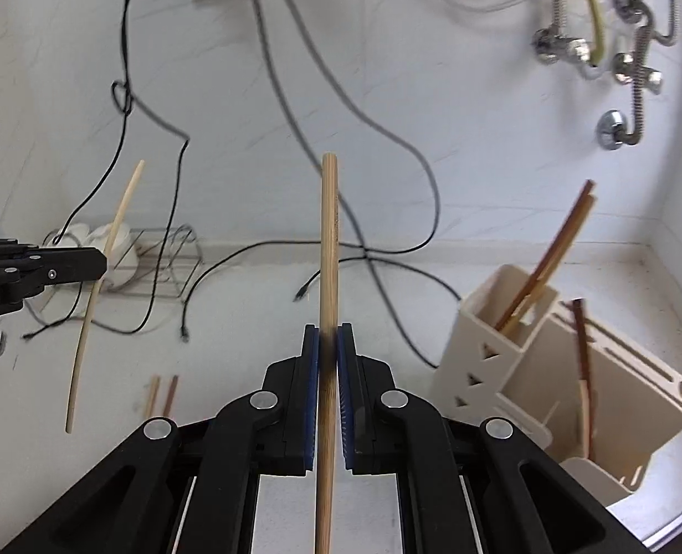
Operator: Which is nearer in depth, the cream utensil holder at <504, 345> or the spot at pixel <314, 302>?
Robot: The cream utensil holder at <504, 345>
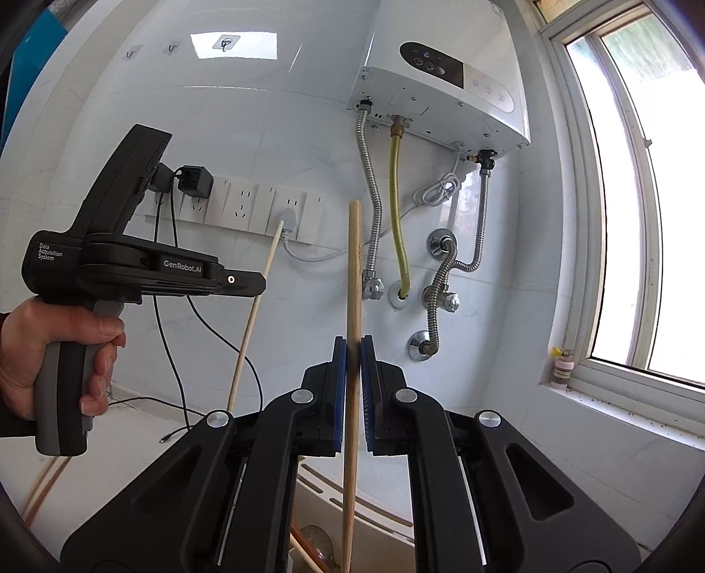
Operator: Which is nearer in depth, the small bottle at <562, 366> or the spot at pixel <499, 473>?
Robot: The spot at pixel <499, 473>
